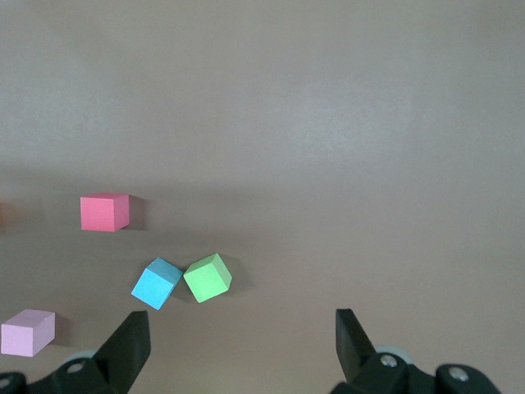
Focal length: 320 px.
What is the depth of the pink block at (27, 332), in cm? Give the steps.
True size ≈ 9.0 cm
Opposite edges: (27, 355), (28, 309)
Size in the image = √((28 - 27)² + (355 - 309)²) = 46 px
Depth = focal length × true size / size in the image = 320 × 9.0 / 46 = 62.6 cm
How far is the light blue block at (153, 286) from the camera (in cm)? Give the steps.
True size ≈ 8.1 cm
Opposite edges: (144, 302), (169, 263)
Size in the image = √((169 - 144)² + (302 - 263)²) = 46 px
Depth = focal length × true size / size in the image = 320 × 8.1 / 46 = 56.3 cm
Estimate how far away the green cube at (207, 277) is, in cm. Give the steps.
True size ≈ 7.4 cm
Opposite edges: (189, 287), (226, 268)
Size in the image = √((226 - 189)² + (287 - 268)²) = 42 px
Depth = focal length × true size / size in the image = 320 × 7.4 / 42 = 56.4 cm
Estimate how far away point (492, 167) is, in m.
0.58
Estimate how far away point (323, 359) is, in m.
0.64
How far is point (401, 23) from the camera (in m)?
0.55
